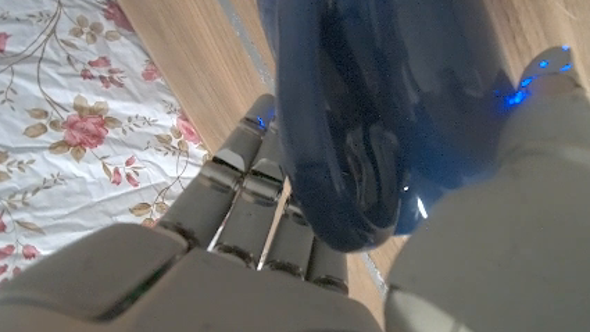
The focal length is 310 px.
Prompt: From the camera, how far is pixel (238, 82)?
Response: It's about 16.7in away.

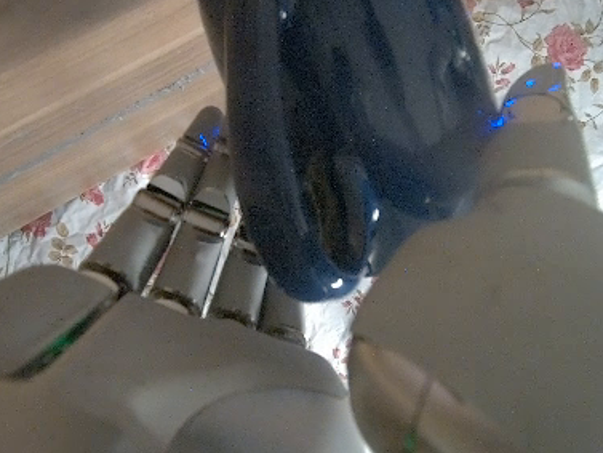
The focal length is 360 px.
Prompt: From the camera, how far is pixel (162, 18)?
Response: It's about 8.5in away.

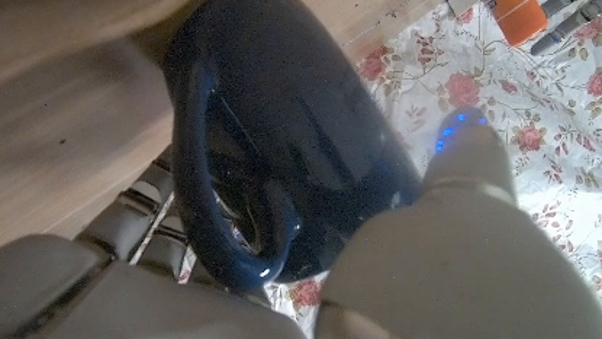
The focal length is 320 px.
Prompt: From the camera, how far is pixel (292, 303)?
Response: It's about 25.1in away.

